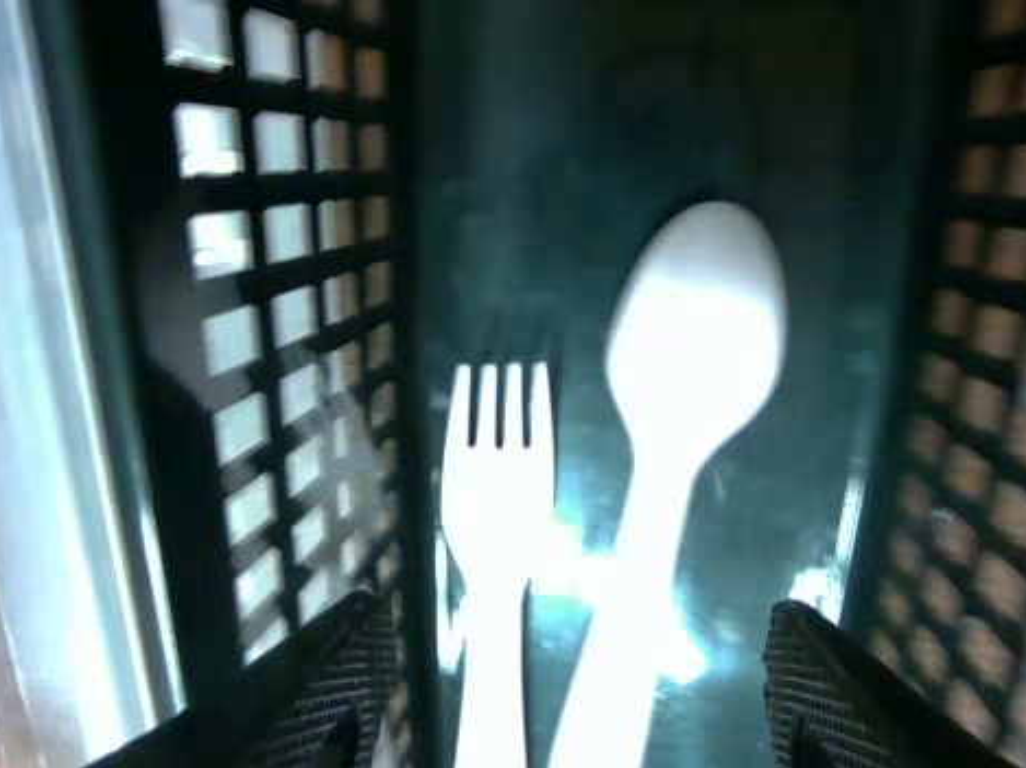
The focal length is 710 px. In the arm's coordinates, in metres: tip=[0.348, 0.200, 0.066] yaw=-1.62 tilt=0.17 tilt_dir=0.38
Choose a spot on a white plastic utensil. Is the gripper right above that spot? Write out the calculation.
White plastic utensil: at (720, 261)
Spot straight below the gripper: (598, 460)
Error right in the picture: about 0.024 m
Error up in the picture: about 0.046 m
Picture right, in the arm's axes = (cos(yaw), sin(yaw)) = (cos(-1.62), sin(-1.62)) = (-0.049, -0.999)
Picture up, in the arm's axes = (-sin(yaw), cos(yaw)) = (0.999, -0.049)
Move = error right * picture right + error up * picture up = 0.024 * (-0.049, -0.999) + 0.046 * (0.999, -0.049) = (0.045, -0.026) m
Target = tip + move = (0.348, 0.200) + (0.045, -0.026) = (0.393, 0.174) m
Distance to move = sqrt(0.045^2 + (-0.026)^2) = 0.052 m
Lined up (within 0.02 m)? 0.052 >= 0.02, so no
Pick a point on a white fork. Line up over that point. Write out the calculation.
White fork: at (497, 469)
Spot straight below the gripper: (598, 460)
Error right in the picture: about -0.023 m
Error up in the picture: about -0.002 m
Picture right, in the arm's axes = (cos(yaw), sin(yaw)) = (cos(-1.62), sin(-1.62)) = (-0.049, -0.999)
Picture up, in the arm's axes = (-sin(yaw), cos(yaw)) = (0.999, -0.049)
Move = error right * picture right + error up * picture up = -0.023 * (-0.049, -0.999) + (-0.002) * (0.999, -0.049) = (-0.001, 0.023) m
Target = tip + move = (0.348, 0.200) + (-0.001, 0.023) = (0.347, 0.223) m
Distance to move = sqrt((-0.001)^2 + 0.023^2) = 0.023 m
Already lined up (within 0.02 m)? 0.023 >= 0.02, so no
